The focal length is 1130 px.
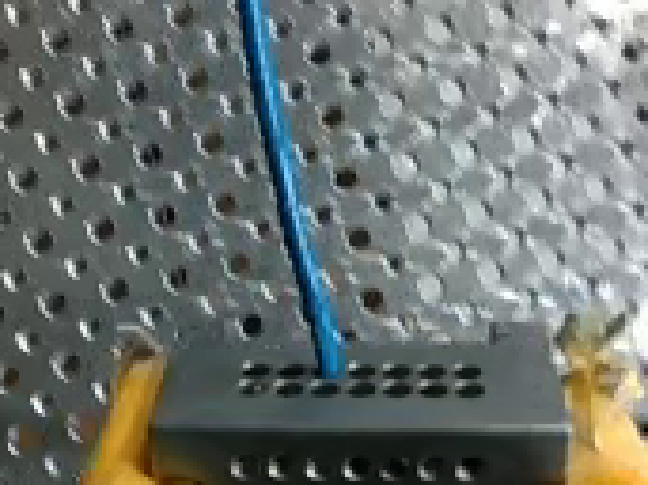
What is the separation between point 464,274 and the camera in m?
0.369

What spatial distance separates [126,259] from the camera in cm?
36.8

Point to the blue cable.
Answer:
(274,111)

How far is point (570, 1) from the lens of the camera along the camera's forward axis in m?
0.375

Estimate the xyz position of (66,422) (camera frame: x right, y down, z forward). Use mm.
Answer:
(-83, 58, 365)

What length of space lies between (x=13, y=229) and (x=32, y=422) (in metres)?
0.062

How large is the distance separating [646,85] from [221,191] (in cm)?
14.2

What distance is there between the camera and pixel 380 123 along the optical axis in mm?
372

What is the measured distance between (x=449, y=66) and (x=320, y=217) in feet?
0.211

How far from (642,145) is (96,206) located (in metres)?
0.178

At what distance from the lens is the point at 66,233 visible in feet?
1.208

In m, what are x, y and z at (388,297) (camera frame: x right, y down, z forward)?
(0.021, 0.018, 0.368)

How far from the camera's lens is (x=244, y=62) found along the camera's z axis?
1.207ft

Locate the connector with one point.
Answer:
[350, 407]

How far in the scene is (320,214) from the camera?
0.372m

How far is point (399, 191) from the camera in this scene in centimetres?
37.0
